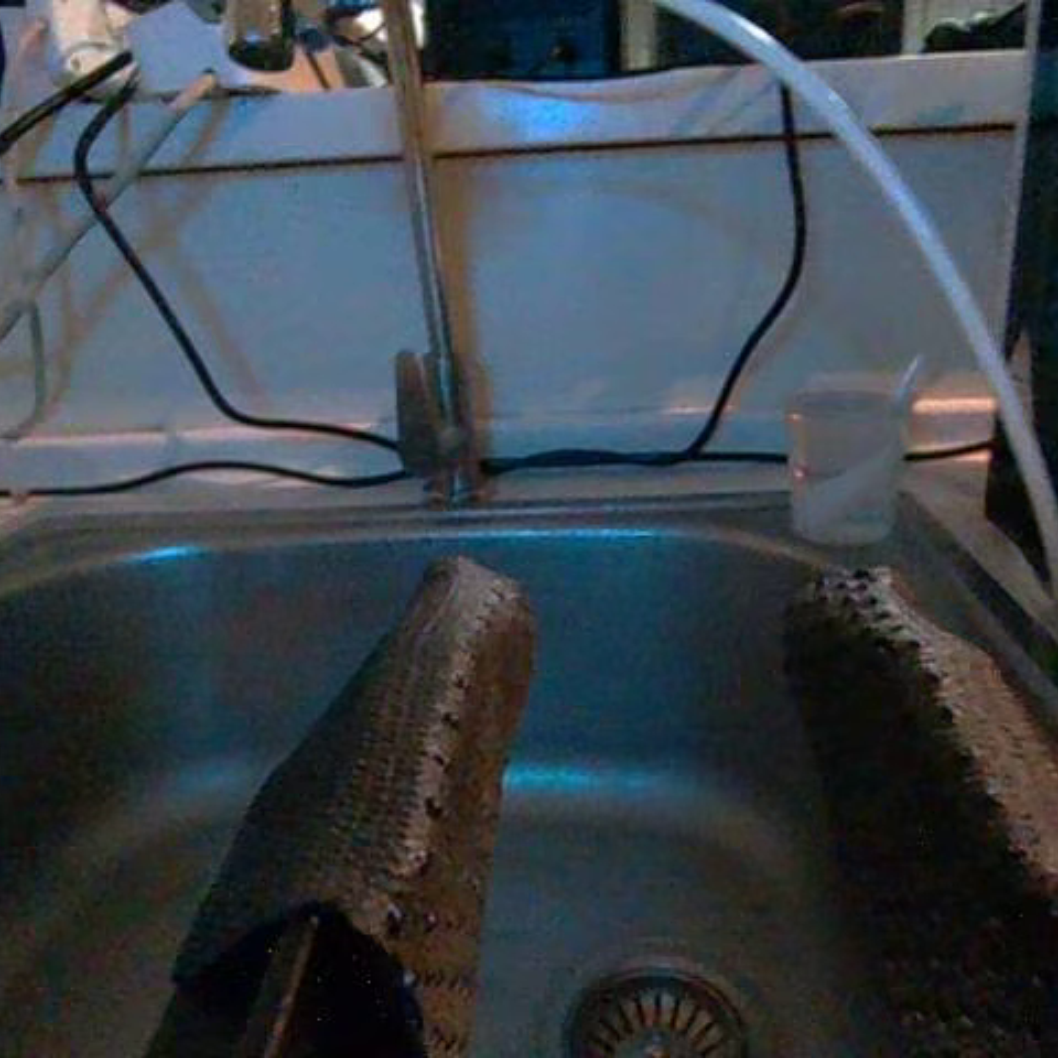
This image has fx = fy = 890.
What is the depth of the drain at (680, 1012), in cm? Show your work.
Physical size ≈ 8.0 cm
Opposite edges: (571, 1012), (741, 1012)
Size in pixels = 741 - 571 = 170 px
Depth = focal length · physical size / size in pixels = 890 · 8.0 / 170 = 41.9 cm
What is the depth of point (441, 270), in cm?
49.9
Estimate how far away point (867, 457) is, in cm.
45.0
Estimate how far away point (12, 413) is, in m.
0.588
